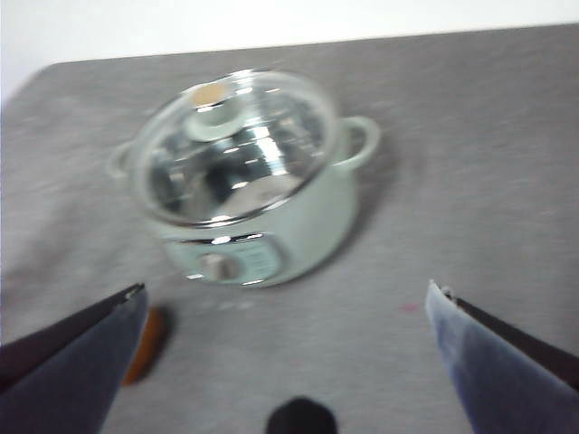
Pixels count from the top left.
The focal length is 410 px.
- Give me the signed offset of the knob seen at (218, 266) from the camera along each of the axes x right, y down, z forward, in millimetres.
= (-75, 48, 388)
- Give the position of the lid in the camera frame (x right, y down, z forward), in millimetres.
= (-87, -82, 519)
